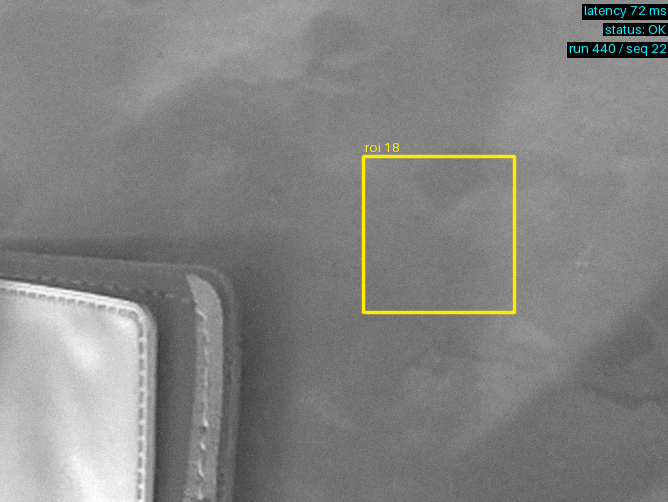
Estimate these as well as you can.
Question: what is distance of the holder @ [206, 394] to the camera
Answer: That's 4.0 inches.

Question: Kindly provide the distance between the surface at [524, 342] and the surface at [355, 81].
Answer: Estimated: 1.4 inches.

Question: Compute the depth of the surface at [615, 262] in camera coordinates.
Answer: I'd estimate 3.7 inches.

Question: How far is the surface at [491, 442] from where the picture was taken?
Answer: That's 3.8 inches.

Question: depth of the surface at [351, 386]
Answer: About 4.0 inches.

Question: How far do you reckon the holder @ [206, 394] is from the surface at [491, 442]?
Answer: Looks like 1.3 inches.

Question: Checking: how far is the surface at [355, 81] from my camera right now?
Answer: It's roughly 4.1 inches from the lens.

